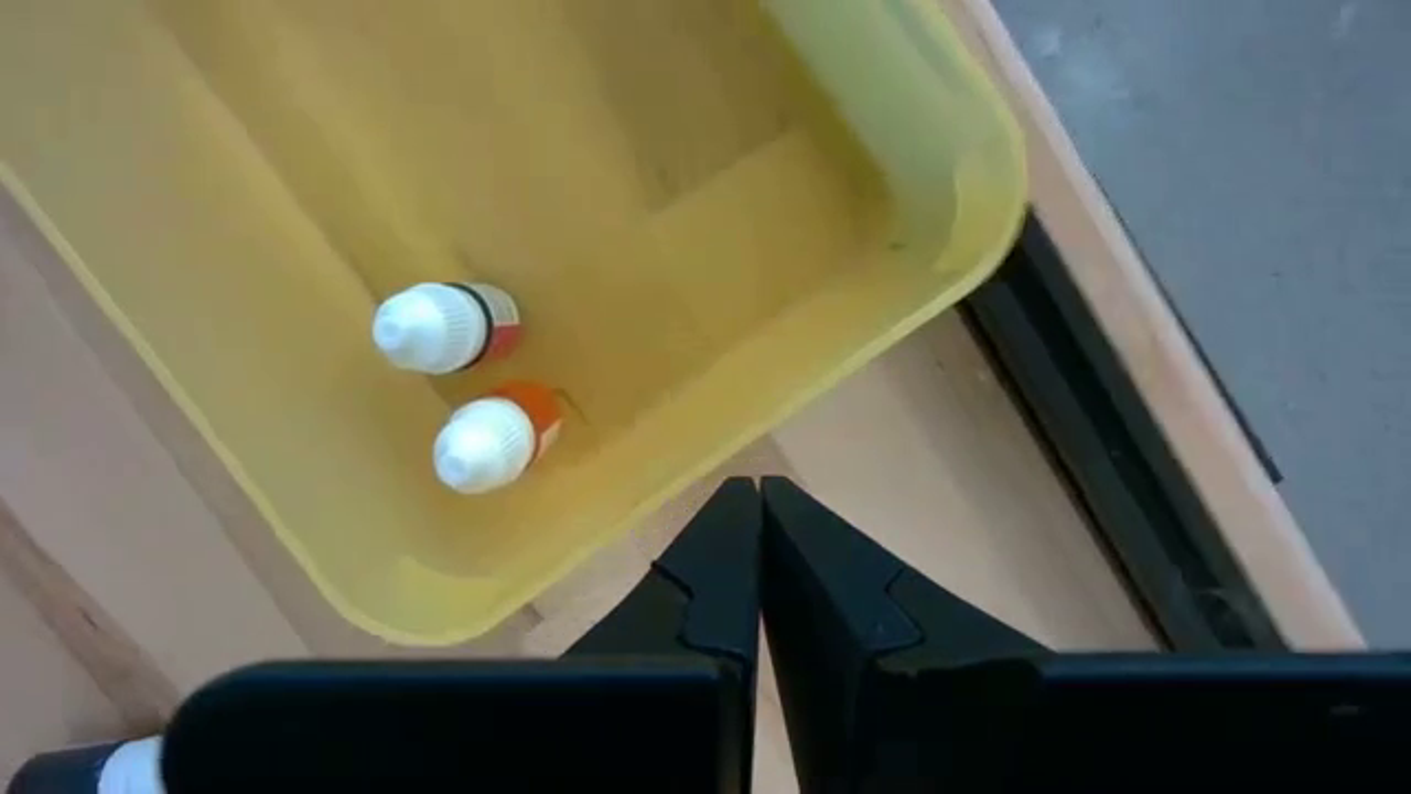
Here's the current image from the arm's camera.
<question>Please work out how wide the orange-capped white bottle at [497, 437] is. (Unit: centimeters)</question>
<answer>1.8 cm</answer>
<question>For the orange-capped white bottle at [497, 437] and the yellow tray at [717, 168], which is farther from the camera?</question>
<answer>the yellow tray</answer>
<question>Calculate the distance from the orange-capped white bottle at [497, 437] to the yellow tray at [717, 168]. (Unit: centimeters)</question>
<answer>8.3 cm</answer>
